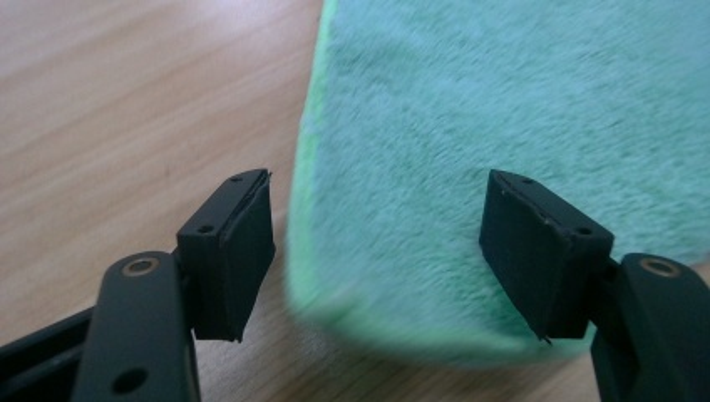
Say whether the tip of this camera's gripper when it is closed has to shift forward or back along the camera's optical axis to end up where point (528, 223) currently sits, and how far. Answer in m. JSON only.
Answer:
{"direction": "back", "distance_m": 0.029}

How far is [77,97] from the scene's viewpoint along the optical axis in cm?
13.6

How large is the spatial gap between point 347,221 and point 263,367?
4.7 centimetres

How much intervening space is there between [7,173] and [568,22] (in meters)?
0.210

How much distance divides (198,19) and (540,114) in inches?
5.43

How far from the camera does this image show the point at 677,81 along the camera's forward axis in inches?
4.82

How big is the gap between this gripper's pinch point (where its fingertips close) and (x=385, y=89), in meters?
0.036

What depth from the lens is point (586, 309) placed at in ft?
0.235

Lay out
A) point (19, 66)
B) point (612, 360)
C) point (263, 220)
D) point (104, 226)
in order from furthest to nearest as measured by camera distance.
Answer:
point (19, 66)
point (104, 226)
point (263, 220)
point (612, 360)

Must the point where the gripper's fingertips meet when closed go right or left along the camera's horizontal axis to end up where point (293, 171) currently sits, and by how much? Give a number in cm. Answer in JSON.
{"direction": "left", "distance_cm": 2.4}

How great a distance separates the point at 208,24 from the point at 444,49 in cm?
9.6

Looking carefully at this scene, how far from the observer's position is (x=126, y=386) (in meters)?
0.047

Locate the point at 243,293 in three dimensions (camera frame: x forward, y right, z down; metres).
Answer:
(0.078, -0.024, 0.020)

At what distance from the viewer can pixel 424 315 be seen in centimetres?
9.1

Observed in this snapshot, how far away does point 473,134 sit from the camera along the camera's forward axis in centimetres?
11.3

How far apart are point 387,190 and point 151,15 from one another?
13.0cm

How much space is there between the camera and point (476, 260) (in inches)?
3.79

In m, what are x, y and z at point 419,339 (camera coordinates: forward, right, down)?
(0.091, 0.016, 0.034)

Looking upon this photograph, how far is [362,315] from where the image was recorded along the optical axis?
91 mm

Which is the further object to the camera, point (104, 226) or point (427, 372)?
point (104, 226)

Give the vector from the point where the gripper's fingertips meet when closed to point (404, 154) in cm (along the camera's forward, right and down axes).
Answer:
(0.1, 1.0, -0.9)

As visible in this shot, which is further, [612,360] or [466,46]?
[466,46]

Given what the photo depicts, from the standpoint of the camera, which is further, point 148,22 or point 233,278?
point 148,22

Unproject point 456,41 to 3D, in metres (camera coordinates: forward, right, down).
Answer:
(0.132, 0.037, -0.059)

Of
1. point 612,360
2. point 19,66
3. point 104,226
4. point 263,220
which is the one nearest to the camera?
point 612,360

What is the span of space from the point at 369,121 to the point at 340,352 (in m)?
0.069

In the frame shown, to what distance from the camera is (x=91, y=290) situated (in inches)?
4.29
